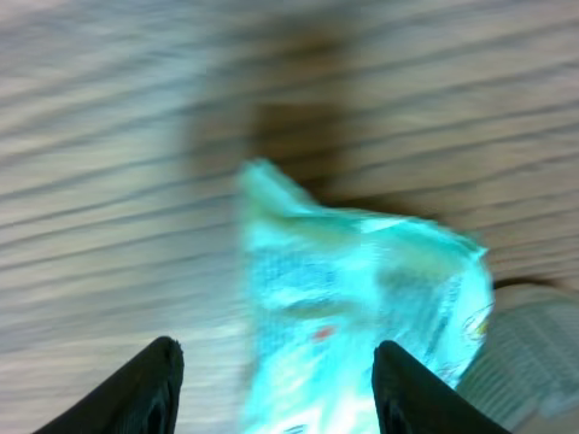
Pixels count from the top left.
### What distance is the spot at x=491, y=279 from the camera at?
143 mm.

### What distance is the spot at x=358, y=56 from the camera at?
109 mm.

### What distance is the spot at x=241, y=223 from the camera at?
129 mm.

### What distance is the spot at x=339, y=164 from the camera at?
122 mm.

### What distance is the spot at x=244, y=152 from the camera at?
119 mm.

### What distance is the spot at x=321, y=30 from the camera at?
106 mm.

